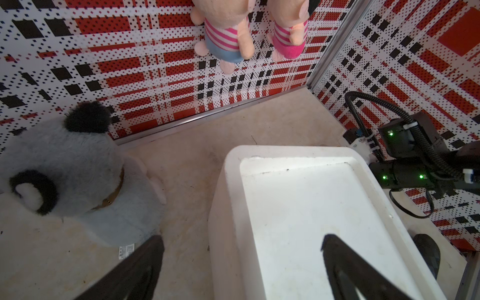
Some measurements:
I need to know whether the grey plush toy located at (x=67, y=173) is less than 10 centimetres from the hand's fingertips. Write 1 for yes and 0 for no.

0

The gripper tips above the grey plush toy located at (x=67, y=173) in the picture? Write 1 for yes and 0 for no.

0

